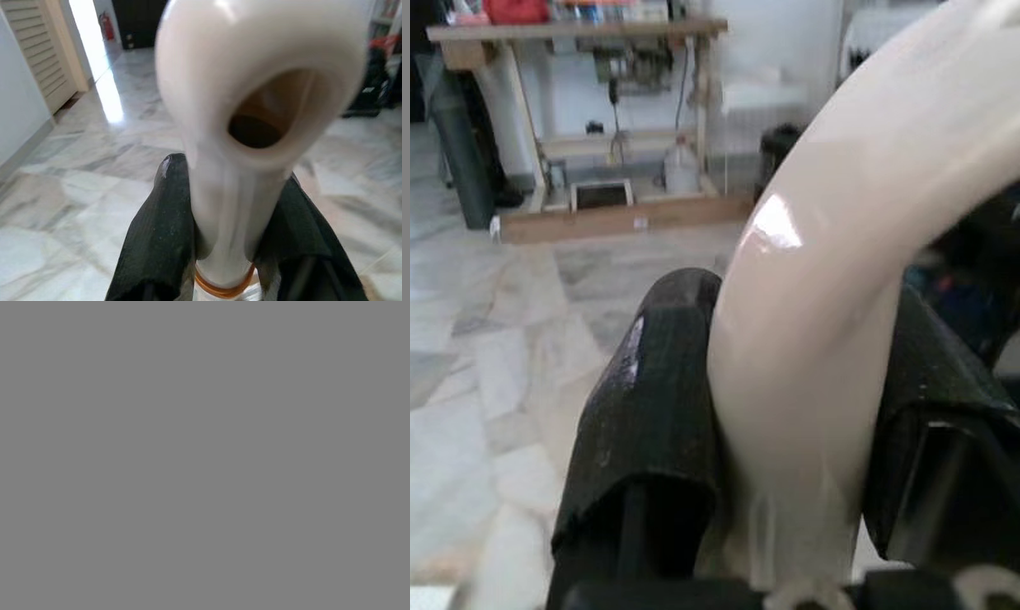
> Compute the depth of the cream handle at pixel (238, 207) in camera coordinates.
approximately 5.7 cm
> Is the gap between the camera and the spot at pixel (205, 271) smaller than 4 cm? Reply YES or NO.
NO
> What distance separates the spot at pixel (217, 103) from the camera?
approximately 5.0 cm
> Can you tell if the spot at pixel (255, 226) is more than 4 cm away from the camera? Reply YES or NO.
YES
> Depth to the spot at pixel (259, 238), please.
approximately 6.8 cm
